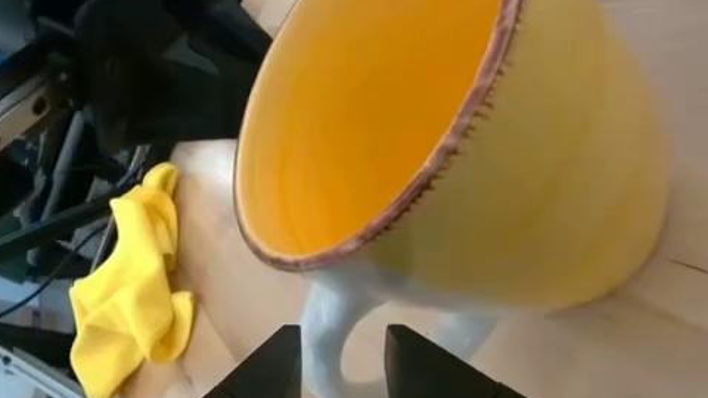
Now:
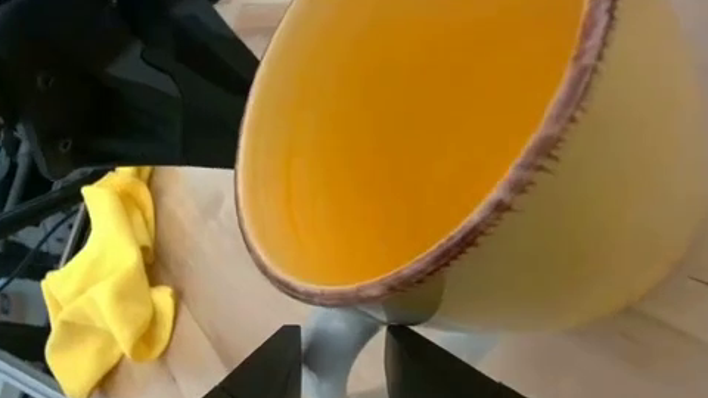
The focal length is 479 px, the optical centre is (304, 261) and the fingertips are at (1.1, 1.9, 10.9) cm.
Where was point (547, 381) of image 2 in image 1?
[539, 368]
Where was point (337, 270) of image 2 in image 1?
[325, 241]
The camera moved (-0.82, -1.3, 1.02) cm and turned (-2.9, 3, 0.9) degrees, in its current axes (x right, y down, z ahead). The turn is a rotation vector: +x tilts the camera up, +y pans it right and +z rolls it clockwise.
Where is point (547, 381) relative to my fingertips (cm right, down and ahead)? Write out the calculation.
Same point in image 1: (539, 368)
Lens distortion: small
Without the rotation = (539, 368) rotated by (2.9, -3, -0.9) degrees = (508, 337)
Parallax in y = 337 - 381 = -44 px
Pixels from centre = 337 - 261 = 76 px
Depth = (focal length × move down - pixels from centre × move ahead) / parallax = (479 × (-1.3) - 76 × 1.02) / (-44) = (-622.7 - 77.52) / (-44) = -700.22 / (-44) = 15.9 cm
Right of the camera = (x - centre x) × depth / focal length = (547 - 304) × 15.9 / 479 = 8.1 cm
Down from the camera = (y - centre y) × depth / focal length = (381 - 261) × 15.9 / 479 = 4.0 cm
Offset = (right, down, depth) - fingertips = (8.1, 4.0, 15.9) - (1.1, 1.9, 10.9) = (7.0, 2.1, 5.0) cm
Between the fingers? no
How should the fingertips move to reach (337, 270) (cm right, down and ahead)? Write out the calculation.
Same point in image 1: (325, 241)
Lens distortion: small
Without the rotation = (325, 241) rotated by (2.9, -3, -0.9) degrees = (299, 217)
Parallax in y = 217 - 270 = -53 px
Pixels from centre = 217 - 261 = -44 px
Depth = (focal length × move down - pixels from centre × move ahead) / parallax = (479 × (-1.3) - (-44) × 1.02) / (-53) = (-622.7 - (-44.88)) / (-53) = -577.82 / (-53) = 10.9 cm
Right of the camera = (x - centre x) × depth / focal length = (337 - 304) × 10.9 / 479 = 0.8 cm
Down from the camera = (y - centre y) × depth / focal length = (270 - 261) × 10.9 / 479 = 0.2 cm
Offset = (right, down, depth) - fingertips = (0.8, 0.2, 10.9) - (1.1, 1.9, 10.9) = (-0.3, -1.7, 0.0) cm
Between the fingers? maybe
